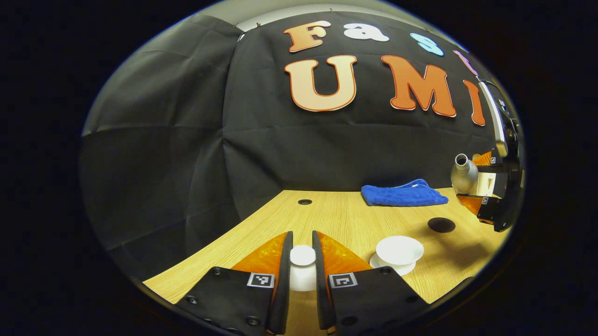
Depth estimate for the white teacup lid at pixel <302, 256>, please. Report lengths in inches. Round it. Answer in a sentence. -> In this image, the depth of the white teacup lid at pixel <302, 256> is roughly 4 in.
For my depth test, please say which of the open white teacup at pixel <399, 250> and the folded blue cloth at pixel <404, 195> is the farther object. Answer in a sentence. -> Comparing how far the open white teacup at pixel <399, 250> and the folded blue cloth at pixel <404, 195> are from the camera, the farther is the folded blue cloth.
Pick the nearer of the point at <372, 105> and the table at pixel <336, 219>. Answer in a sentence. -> Comparing the point at <372, 105> with the table at pixel <336, 219>, the nearer to the camera is the table at pixel <336, 219>.
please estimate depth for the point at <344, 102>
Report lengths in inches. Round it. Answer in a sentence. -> From the viewpoint of this photo, the point at <344, 102> is 21 in away.
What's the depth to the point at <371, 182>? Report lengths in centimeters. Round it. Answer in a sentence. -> The range from the camera to the point at <371, 182> is 61 cm.
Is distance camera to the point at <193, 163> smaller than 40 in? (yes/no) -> yes
